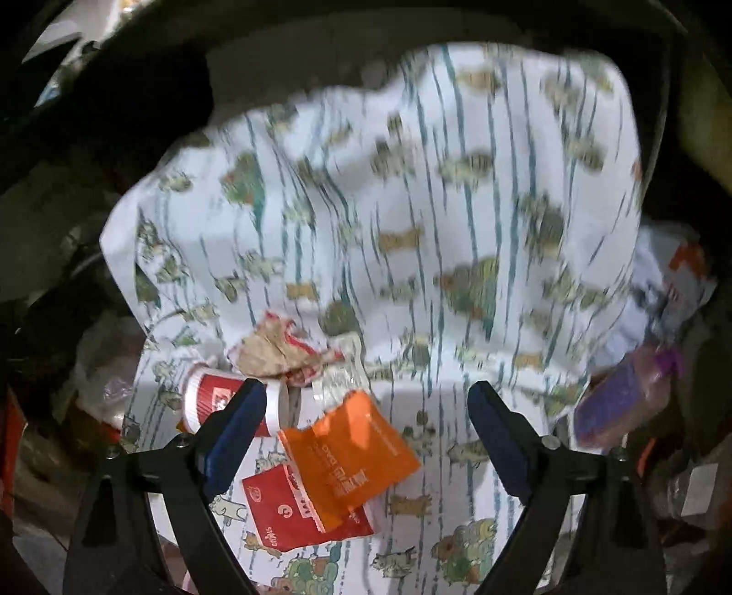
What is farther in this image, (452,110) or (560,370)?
(560,370)

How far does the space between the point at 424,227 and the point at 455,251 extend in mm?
34

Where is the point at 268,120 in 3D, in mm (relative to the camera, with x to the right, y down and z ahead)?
(-108, -208, 252)

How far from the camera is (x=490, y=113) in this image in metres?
0.160

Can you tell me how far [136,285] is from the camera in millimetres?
316

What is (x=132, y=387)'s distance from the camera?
30.2 cm

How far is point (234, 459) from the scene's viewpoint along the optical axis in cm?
7.7

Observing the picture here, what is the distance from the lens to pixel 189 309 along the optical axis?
347 mm

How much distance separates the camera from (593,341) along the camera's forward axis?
27.8 centimetres

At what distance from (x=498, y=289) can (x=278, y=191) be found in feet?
0.876

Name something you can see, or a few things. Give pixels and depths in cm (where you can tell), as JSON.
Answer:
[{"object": "crumpled wrapper", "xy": [279, 350], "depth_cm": 27.7}, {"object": "orange packet", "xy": [352, 453], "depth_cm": 22.1}, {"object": "red packet", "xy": [293, 513], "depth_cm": 18.1}, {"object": "purple packet", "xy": [627, 403]}]

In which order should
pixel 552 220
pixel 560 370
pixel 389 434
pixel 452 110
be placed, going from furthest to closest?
pixel 560 370 → pixel 389 434 → pixel 552 220 → pixel 452 110

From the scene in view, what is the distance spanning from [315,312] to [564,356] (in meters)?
0.292

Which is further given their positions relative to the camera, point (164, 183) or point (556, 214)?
point (164, 183)

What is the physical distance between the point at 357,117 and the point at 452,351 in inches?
10.53

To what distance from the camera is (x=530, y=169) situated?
0.173 metres

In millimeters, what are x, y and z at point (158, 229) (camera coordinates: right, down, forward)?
(-278, -103, 295)

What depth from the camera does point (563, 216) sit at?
0.174 meters
